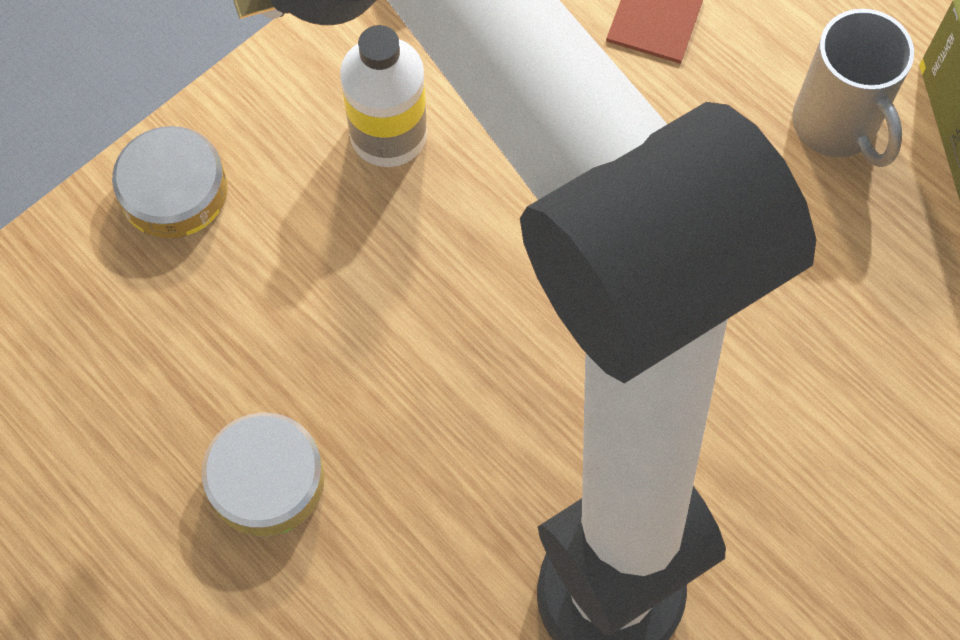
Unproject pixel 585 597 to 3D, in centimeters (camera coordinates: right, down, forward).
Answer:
(6.4, 16.7, 88.9)

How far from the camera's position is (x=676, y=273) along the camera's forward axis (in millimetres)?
539

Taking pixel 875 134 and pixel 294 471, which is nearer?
pixel 294 471

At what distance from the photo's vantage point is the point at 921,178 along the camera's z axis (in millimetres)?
1178

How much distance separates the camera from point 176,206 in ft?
3.699

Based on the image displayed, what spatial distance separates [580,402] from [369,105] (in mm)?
271

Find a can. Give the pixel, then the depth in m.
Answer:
[170, 182], 1.135 m

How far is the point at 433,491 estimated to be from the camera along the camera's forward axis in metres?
1.080

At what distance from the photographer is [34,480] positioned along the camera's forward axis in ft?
3.549

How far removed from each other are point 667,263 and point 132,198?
684 mm

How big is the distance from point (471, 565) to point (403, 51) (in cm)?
38.0

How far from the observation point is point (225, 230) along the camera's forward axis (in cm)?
115.9

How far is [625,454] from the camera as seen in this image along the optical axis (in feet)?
2.305

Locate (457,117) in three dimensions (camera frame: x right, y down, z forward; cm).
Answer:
(-1.8, -16.4, 119.8)

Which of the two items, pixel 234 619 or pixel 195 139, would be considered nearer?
pixel 234 619

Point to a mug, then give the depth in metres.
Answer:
(845, 104), 1.113 metres

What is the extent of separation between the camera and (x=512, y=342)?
1.124 metres

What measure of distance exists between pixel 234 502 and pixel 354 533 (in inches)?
3.56
